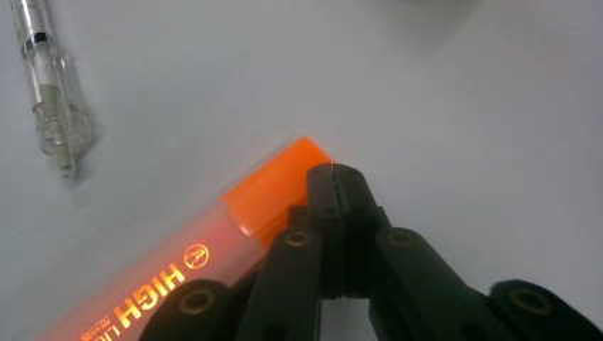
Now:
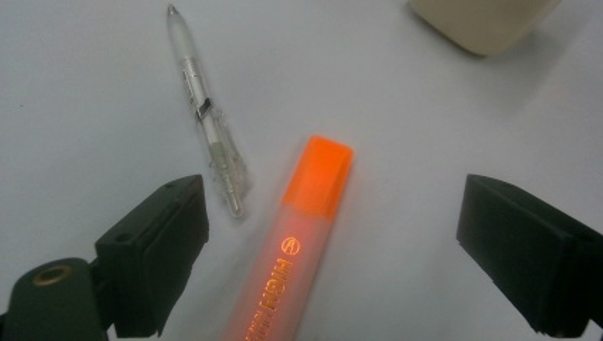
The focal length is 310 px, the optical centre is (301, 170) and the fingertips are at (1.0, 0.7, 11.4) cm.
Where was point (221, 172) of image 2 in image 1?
[47, 119]
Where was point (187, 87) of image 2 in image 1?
[13, 17]
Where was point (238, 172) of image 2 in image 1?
[75, 123]
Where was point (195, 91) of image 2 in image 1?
[25, 23]
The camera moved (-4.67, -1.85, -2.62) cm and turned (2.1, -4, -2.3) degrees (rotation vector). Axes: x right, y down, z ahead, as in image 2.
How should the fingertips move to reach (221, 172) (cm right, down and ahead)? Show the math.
Match in image 1: (47, 119)
Lens distortion: small
With the camera's turn undone = (47, 119) rotated by (-2.1, 4, 2.3) degrees = (84, 124)
Parallax in x = 84 - 221 = -137 px
Pixels from centre = 84 - 301 = -217 px
Depth = (focal length · move right - pixels from centre · move ahead) / parallax = (310 · (-4.67) - (-217) · (-2.62)) / (-137) = (-1447.7 - 568.54) / (-137) = -2016.24 / (-137) = 14.7 cm
Right of the camera = (x - centre x) · depth / focal length = (221 - 301) · 14.7 / 310 = -3.8 cm
Down from the camera = (y - centre y) · depth / focal length = (172 - 170) · 14.7 / 310 = 0.1 cm
Offset = (right, down, depth) - fingertips = (-3.8, 0.1, 14.7) - (1.0, 0.7, 11.4) = (-4.8, -0.6, 3.3) cm
Would closing now pinch that exact spot? no
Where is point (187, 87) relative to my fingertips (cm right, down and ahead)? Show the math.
Match in image 1: (13, 17)
Lens distortion: small
With the camera's turn undone = (13, 17) rotated by (-2.1, 4, 2.3) degrees = (61, 29)
Parallax in x = 61 - 187 = -126 px
Pixels from centre = 61 - 301 = -240 px
Depth = (focal length · move right - pixels from centre · move ahead) / parallax = (310 · (-4.67) - (-240) · (-2.62)) / (-126) = (-1447.7 - 628.8) / (-126) = -2076.5 / (-126) = 16.5 cm
Right of the camera ≈ -6.2 cm
Down from the camera ≈ -4.5 cm
Offset = (right, down, depth) - fingertips = (-6.2, -4.5, 16.5) - (1.0, 0.7, 11.4) = (-7.2, -5.2, 5.1) cm
Would closing now pinch that exact spot? no
